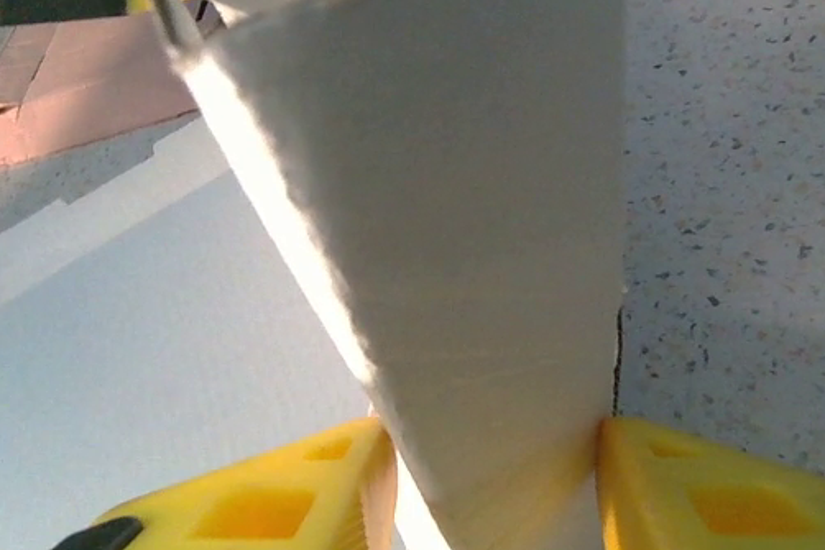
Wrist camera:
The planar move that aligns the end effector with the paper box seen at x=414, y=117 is 0.3 inches left and 2.2 inches up.
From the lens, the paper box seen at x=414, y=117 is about 2.1 inches away.
